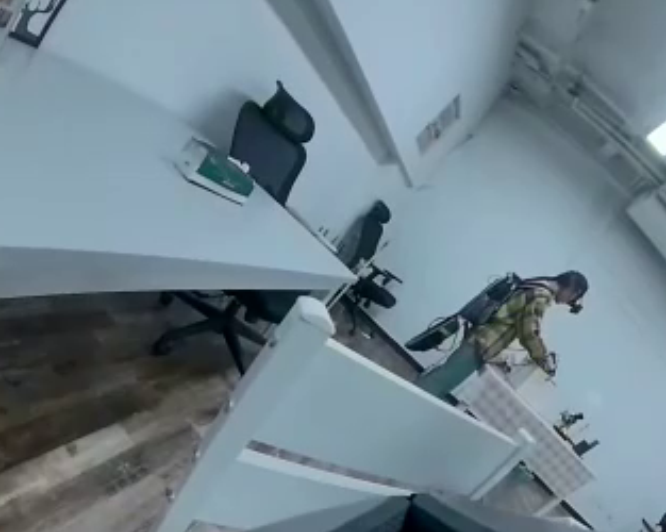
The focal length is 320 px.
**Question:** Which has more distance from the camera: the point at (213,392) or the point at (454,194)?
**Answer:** The point at (454,194).

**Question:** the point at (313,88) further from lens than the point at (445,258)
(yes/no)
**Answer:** No.

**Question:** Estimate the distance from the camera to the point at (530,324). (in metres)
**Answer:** 1.55 m.

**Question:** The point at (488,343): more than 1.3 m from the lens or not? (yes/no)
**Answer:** Yes.

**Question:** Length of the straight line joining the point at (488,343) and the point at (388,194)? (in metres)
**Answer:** 1.85 m.

